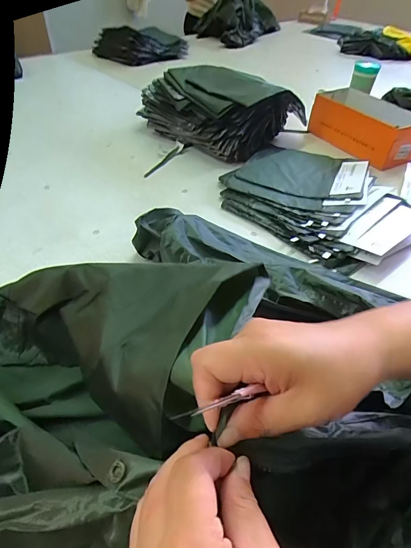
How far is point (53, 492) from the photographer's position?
9.34 inches

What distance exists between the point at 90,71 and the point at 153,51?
0.29m

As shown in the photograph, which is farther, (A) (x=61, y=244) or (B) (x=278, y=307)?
(A) (x=61, y=244)

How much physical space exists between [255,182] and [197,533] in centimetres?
76.8

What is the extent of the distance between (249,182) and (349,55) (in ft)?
6.53

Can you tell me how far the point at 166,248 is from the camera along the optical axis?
23.06 inches

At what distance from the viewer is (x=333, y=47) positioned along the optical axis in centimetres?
219.3

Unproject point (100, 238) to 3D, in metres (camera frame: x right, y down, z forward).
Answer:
(-0.214, -0.072, 0.700)

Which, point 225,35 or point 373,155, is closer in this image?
point 373,155

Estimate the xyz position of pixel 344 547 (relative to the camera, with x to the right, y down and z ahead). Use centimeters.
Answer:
(14.0, 27.5, 34.6)

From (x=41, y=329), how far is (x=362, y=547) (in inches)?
16.49

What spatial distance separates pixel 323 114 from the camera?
1055 millimetres

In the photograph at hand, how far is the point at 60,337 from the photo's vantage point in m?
0.45

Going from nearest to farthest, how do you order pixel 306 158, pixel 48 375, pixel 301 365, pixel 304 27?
pixel 301 365, pixel 48 375, pixel 306 158, pixel 304 27

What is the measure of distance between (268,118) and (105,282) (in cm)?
76.7

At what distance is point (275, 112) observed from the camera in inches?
36.63

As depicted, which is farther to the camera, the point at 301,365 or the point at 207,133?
the point at 207,133

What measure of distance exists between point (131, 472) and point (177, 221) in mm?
457

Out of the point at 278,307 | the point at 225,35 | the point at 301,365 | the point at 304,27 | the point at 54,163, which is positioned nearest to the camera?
the point at 301,365

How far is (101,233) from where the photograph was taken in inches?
27.84

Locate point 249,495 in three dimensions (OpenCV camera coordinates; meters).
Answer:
(0.023, 0.117, 0.181)

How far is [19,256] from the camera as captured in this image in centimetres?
65.9

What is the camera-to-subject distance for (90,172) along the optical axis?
0.84m
